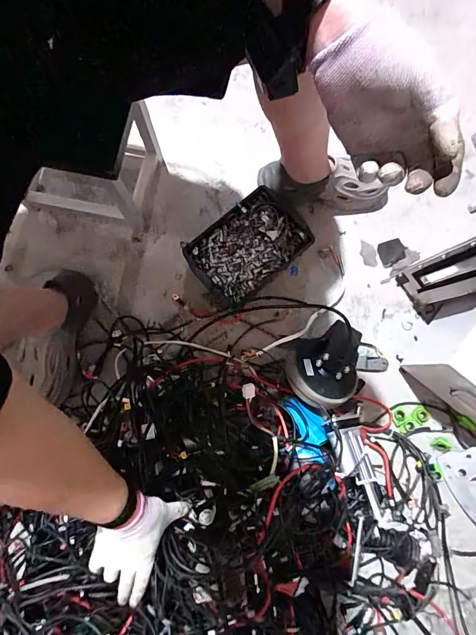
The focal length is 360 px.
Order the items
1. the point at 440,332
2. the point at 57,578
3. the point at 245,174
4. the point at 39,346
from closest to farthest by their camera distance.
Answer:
the point at 57,578 < the point at 39,346 < the point at 440,332 < the point at 245,174

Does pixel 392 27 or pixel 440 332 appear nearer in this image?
pixel 392 27

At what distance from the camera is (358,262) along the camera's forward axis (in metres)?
0.825

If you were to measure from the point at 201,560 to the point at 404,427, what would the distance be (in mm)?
477

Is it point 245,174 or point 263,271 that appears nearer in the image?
point 263,271

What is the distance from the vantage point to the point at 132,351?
0.769m

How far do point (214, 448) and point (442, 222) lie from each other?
739 mm

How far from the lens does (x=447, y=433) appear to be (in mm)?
749

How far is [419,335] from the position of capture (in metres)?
0.792

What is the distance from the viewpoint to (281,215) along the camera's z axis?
2.585 ft

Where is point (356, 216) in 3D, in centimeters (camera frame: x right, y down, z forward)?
(27.7, -23.7, 84.2)

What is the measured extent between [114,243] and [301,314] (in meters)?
0.462

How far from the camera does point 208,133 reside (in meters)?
0.879

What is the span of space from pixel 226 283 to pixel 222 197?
0.231 m

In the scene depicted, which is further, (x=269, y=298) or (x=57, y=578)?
(x=269, y=298)

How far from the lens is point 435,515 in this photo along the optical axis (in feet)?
2.384

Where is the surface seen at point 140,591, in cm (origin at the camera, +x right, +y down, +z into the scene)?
(-14.6, 41.1, 54.1)

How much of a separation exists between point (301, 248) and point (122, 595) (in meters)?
0.690

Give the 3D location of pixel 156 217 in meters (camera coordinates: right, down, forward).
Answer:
(-0.191, -0.234, 0.846)

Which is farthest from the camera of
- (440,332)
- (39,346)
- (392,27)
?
(440,332)

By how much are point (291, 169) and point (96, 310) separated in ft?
1.613

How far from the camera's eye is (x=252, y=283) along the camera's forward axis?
2.465 ft

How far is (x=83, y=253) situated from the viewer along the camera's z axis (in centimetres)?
82.6
